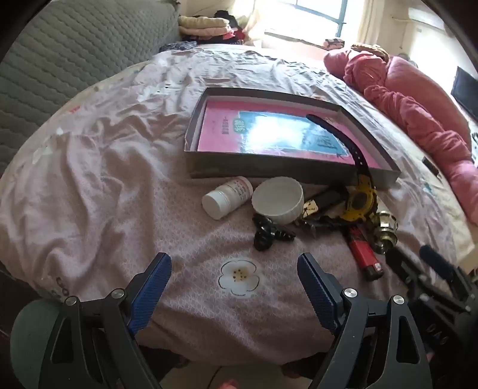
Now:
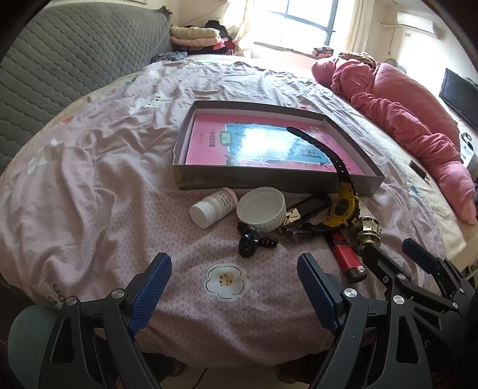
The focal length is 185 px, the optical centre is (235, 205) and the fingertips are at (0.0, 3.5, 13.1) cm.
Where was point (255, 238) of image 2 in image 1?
[272, 231]
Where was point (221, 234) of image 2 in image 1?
[235, 226]
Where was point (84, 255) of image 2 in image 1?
[89, 247]
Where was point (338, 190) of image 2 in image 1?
[355, 182]
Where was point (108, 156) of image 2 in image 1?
[115, 143]
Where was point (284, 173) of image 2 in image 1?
[301, 163]
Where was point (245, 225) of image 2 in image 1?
[261, 217]
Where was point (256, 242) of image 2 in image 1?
[272, 235]
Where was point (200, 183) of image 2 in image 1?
[213, 171]
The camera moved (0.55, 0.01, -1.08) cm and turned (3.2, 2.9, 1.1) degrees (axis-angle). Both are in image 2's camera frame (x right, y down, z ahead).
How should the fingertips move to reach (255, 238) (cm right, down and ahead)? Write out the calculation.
Match in image 1: (272, 231)
Lens distortion: small
With the camera's turn undone = (272, 231) rotated by (-3.2, -2.9, -1.1) degrees = (263, 241)
Disparity in x = 263 − 255 = 8 px, too small to triangulate
Estimated depth ≈ 16.2 cm
Right of the camera = (x − centre x) × depth / focal length = (255 − 235) × 16.2 / 185 = 1.8 cm
Down from the camera = (y − centre y) × depth / focal length = (238 − 205) × 16.2 / 185 = 2.9 cm
From the fingertips = (right, down, depth) − fingertips = (1.8, 2.9, 16.2) − (0.0, 3.5, 13.1) = (1.8, -0.6, 3.1) cm
Between the fingers? no
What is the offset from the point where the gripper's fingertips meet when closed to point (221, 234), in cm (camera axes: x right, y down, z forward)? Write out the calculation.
Match in image 1: (235, 226)
Lens distortion: small
With the camera's turn undone = (235, 226) rotated by (-3.2, -2.9, -1.1) degrees = (226, 237)
Disparity in x = 226 − 221 = 5 px, too small to triangulate
Estimated depth ≈ 17.2 cm
Right of the camera = (x − centre x) × depth / focal length = (221 − 235) × 17.2 / 185 = -1.3 cm
Down from the camera = (y − centre y) × depth / focal length = (234 − 205) × 17.2 / 185 = 2.7 cm
From the fingertips = (right, down, depth) − fingertips = (-1.3, 2.7, 17.2) − (0.0, 3.5, 13.1) = (-1.3, -0.8, 4.1) cm
Between the fingers? no
